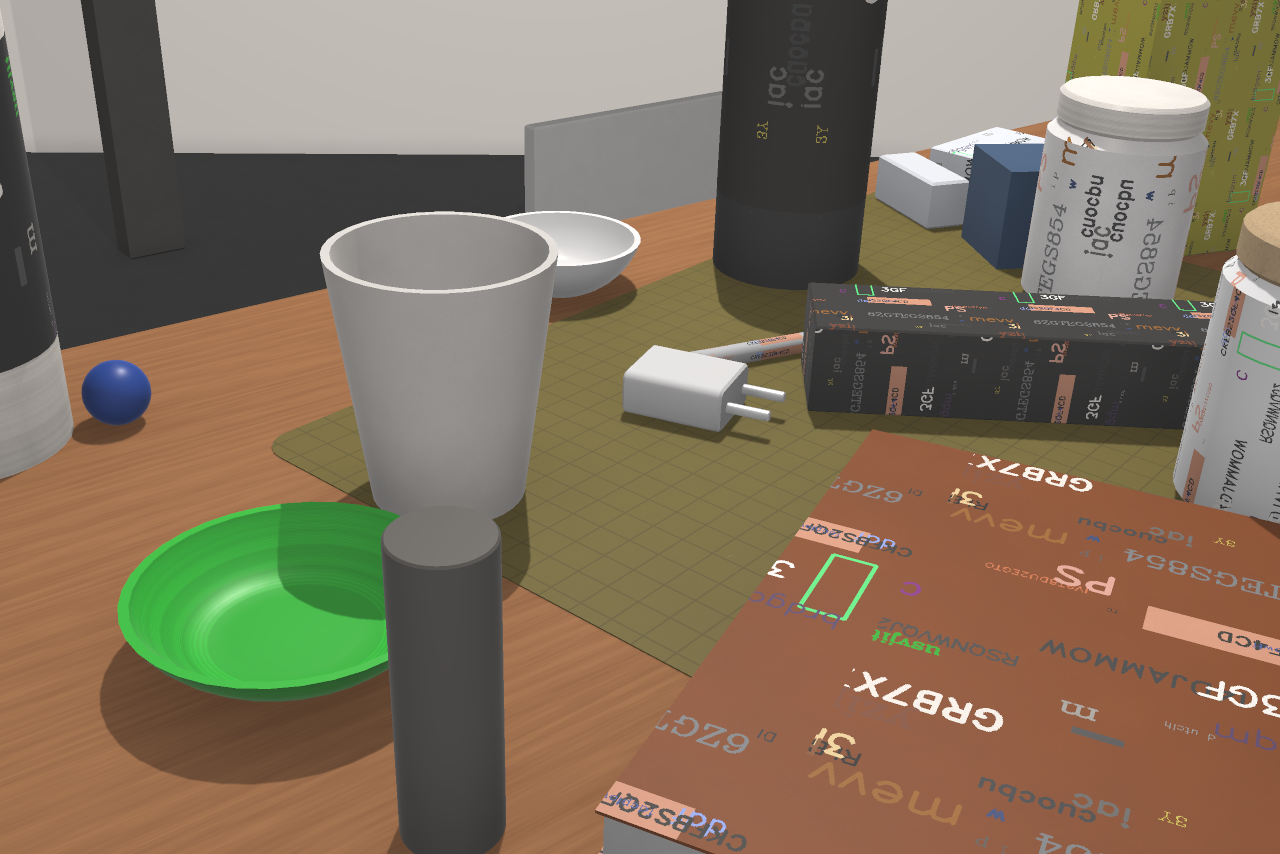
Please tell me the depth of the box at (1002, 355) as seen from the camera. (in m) About 0.551 m.
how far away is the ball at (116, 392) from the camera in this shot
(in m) About 0.523 m.
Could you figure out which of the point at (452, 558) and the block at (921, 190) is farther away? The block at (921, 190).
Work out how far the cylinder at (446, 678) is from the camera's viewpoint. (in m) About 0.313 m.
